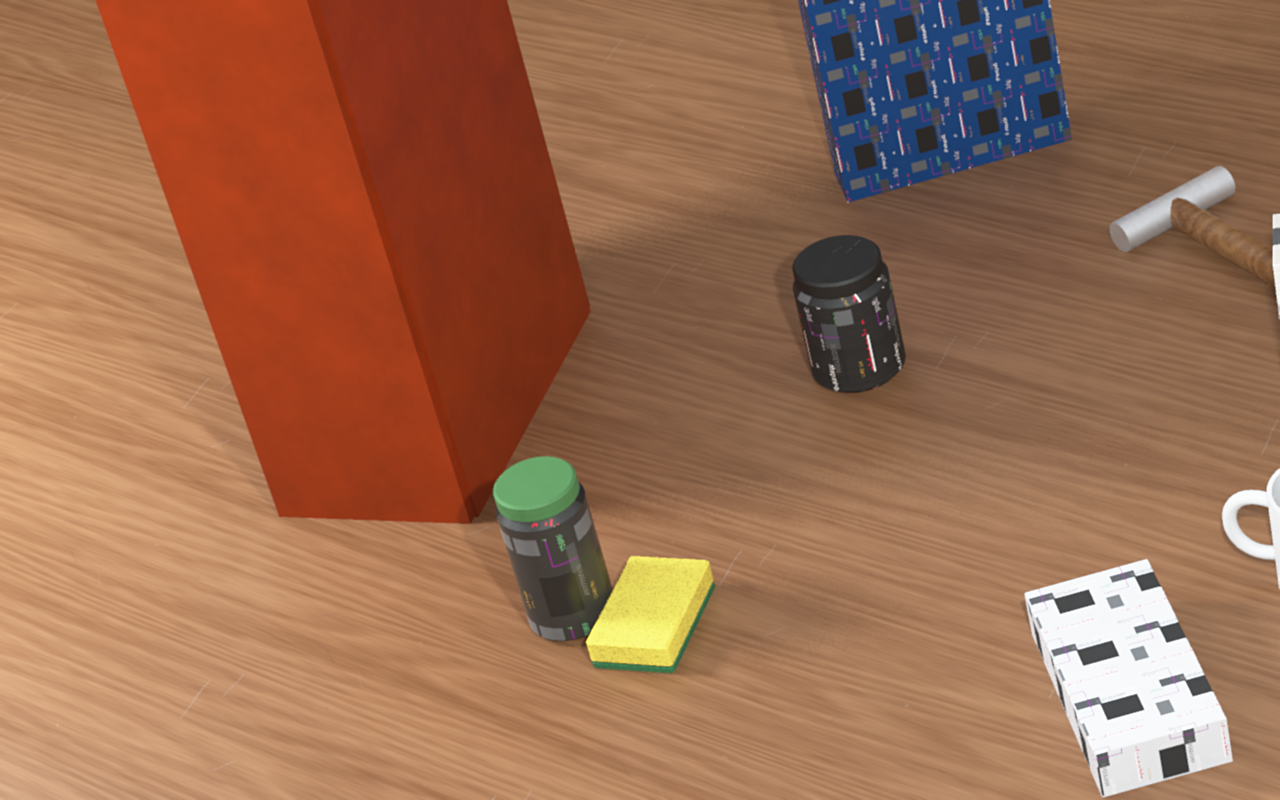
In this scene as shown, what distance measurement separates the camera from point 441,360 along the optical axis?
8.114ft

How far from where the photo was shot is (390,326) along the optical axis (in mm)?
2433

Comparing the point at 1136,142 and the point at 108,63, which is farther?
the point at 108,63

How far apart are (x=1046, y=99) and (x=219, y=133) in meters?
0.775

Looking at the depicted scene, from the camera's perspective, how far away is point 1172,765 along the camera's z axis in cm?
213.2

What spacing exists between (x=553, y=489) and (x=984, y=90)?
2.126ft

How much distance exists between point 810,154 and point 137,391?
0.629 m

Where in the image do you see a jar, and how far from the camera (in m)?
(552, 547), 2.334 m

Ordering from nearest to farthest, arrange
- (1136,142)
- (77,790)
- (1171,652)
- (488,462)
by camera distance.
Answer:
(1171,652) → (77,790) → (488,462) → (1136,142)

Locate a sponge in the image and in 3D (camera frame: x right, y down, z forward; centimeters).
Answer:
[651, 614], at (0.8, 15.7, 235.4)

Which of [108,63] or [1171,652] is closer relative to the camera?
[1171,652]

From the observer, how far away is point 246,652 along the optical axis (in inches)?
97.06

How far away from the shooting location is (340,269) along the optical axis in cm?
241.3

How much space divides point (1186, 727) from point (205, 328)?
1085mm

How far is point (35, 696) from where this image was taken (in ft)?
8.129

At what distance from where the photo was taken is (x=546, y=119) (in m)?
3.025

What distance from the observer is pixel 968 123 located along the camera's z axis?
2.772m

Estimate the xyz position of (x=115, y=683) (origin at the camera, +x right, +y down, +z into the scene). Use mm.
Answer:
(-402, 217, 2469)

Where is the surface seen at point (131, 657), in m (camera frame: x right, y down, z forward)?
(-0.393, 0.199, 2.491)
